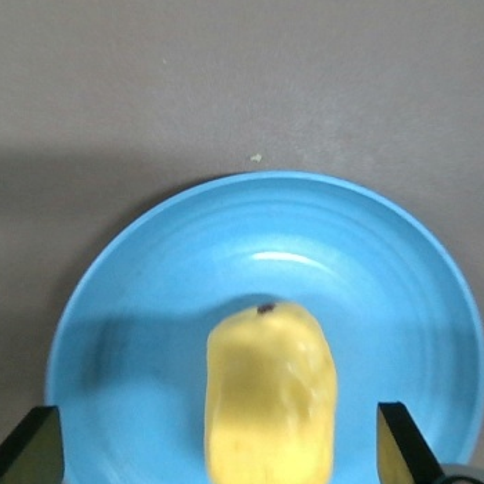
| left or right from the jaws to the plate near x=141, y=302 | left |
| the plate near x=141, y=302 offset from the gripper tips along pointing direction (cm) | 7.6 |
